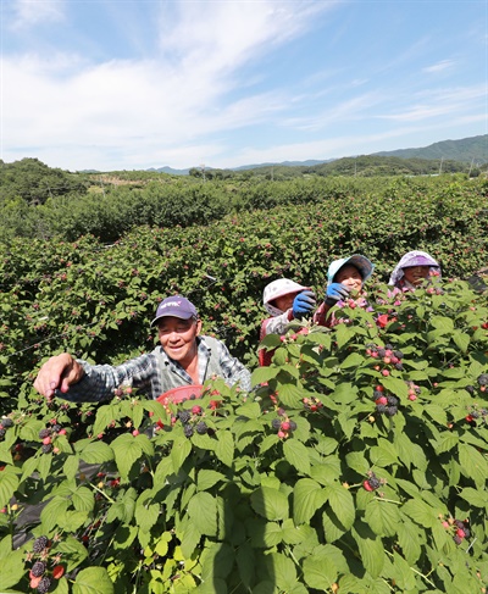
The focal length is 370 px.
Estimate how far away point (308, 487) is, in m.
0.989
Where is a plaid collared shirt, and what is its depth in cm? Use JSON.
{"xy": [156, 373], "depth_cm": 181.1}
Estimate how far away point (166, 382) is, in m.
1.823
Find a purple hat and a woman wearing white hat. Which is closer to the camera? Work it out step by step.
Purple hat: at (175, 309), depth ≈ 177.9 cm
Woman wearing white hat: at (283, 310), depth ≈ 208.9 cm
Comparison: 177.9 < 208.9
Closer: purple hat
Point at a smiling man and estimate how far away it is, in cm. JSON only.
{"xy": [151, 366], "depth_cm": 180.4}
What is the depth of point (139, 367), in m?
1.766
